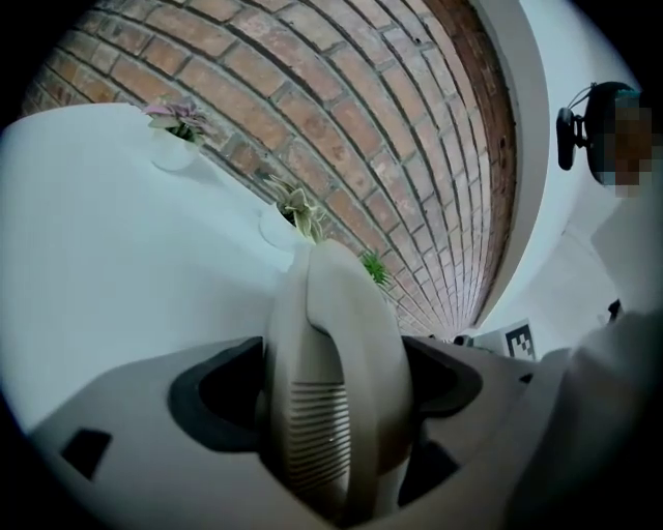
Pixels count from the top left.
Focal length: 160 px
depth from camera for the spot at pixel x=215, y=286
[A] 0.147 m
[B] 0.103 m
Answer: [B]
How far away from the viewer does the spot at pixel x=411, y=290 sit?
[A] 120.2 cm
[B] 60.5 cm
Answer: [B]
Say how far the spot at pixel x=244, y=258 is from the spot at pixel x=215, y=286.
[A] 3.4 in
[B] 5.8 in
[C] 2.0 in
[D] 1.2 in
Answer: [C]
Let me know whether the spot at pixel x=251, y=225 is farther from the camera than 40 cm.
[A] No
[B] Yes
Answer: [A]
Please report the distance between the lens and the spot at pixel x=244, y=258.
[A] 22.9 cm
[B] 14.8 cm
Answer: [B]
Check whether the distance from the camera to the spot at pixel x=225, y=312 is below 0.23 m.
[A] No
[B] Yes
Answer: [B]
